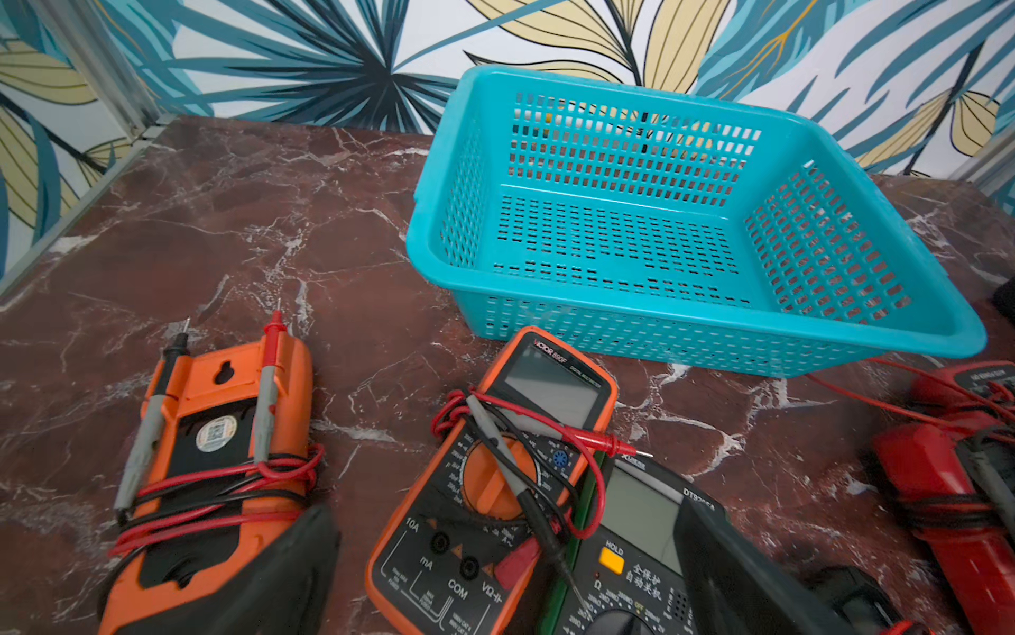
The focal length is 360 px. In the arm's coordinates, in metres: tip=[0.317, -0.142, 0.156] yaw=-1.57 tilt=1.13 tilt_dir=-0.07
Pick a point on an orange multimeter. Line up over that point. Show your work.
Orange multimeter: at (456, 525)
Going straight down, the gripper lands at: (474, 559)
Offset right in the image ≈ -0.010 m
Offset up in the image ≈ 0.014 m
Image right, in the arm's axes = (cos(yaw), sin(yaw)) = (cos(-1.57), sin(-1.57)) = (0.001, -1.000)
Image up, in the arm's axes = (-sin(yaw), cos(yaw)) = (1.000, 0.001)
Move = offset right * image right + offset up * image up = -0.010 * (0.001, -1.000) + 0.014 * (1.000, 0.001) = (0.014, 0.010) m
Goal = tip + move = (0.317, -0.142) + (0.014, 0.010) = (0.331, -0.132) m
Distance to move = sqrt(0.014^2 + 0.010^2) = 0.017 m
Already lined up (within 0.02 m)? 0.017 < 0.02, so yes
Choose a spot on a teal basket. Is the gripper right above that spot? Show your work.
Teal basket: at (664, 226)
Going straight down, the gripper lands at: (474, 559)
Offset right in the image ≈ 0.199 m
Offset up in the image ≈ 0.299 m
Image right, in the arm's axes = (cos(yaw), sin(yaw)) = (cos(-1.57), sin(-1.57)) = (0.001, -1.000)
Image up, in the arm's axes = (-sin(yaw), cos(yaw)) = (1.000, 0.001)
Move = offset right * image right + offset up * image up = 0.199 * (0.001, -1.000) + 0.299 * (1.000, 0.001) = (0.299, -0.199) m
Goal = tip + move = (0.317, -0.142) + (0.299, -0.199) = (0.616, -0.341) m
Distance to move = sqrt(0.299^2 + (-0.199)^2) = 0.359 m
Lined up (within 0.02 m)? 0.359 >= 0.02, so no
